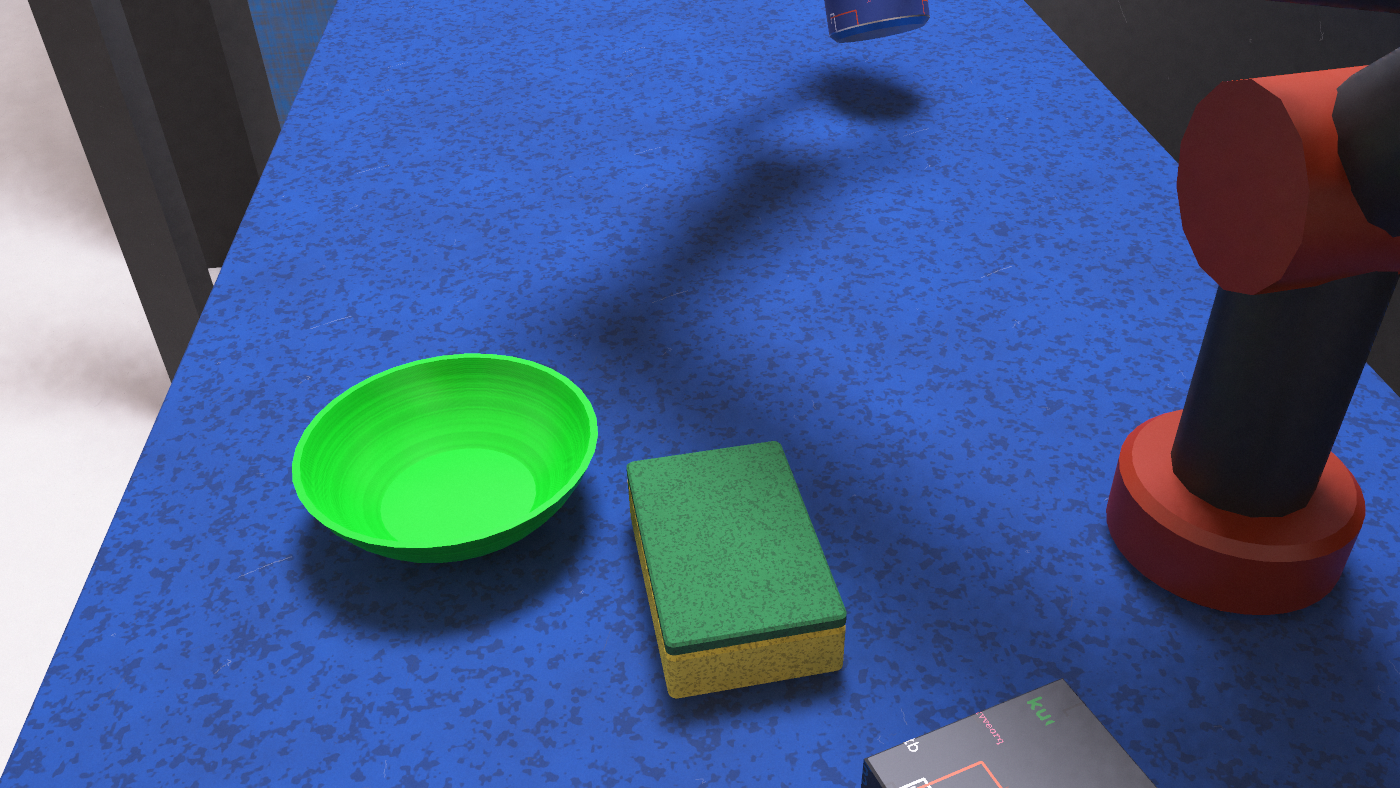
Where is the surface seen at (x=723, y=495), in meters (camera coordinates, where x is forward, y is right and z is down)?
(0.443, 0.009, 0.038)

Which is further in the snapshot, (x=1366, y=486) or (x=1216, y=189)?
(x=1366, y=486)

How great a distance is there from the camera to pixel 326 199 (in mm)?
704

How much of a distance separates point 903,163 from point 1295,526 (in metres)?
0.371

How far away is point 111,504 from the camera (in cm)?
171.4

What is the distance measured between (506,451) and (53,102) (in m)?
2.932

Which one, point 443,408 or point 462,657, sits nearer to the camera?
point 462,657

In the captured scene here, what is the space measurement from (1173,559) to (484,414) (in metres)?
0.284

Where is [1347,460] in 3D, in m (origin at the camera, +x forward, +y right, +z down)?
(0.494, 0.273, 0.028)

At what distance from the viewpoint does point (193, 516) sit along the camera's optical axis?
485 millimetres

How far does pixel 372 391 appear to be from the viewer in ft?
1.635

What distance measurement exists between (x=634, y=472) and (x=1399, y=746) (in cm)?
27.7

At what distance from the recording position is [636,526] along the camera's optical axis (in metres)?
0.447

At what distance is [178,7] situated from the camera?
1943 mm

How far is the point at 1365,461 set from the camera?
49.3cm

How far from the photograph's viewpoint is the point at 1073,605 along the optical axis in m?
0.434

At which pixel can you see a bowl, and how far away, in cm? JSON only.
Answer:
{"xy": [446, 456], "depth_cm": 50.5}
